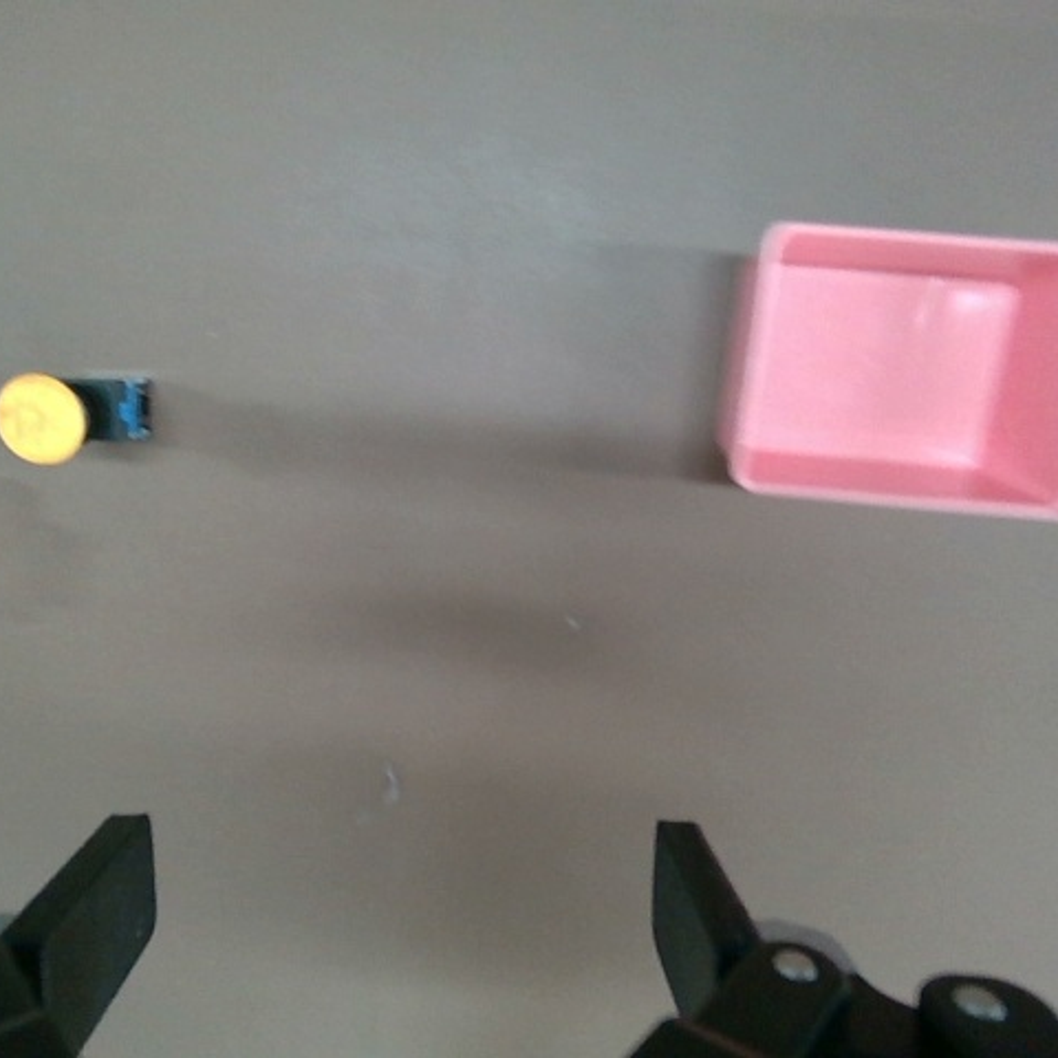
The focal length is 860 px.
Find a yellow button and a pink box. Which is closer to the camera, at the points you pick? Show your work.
Yellow button: pixel (38, 417), depth ≈ 36.6 cm
Pink box: pixel (915, 369), depth ≈ 41.7 cm
Comparison: 36.6 < 41.7
Closer: yellow button
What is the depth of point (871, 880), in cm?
48.0
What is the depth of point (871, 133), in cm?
39.6
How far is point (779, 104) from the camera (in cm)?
39.5
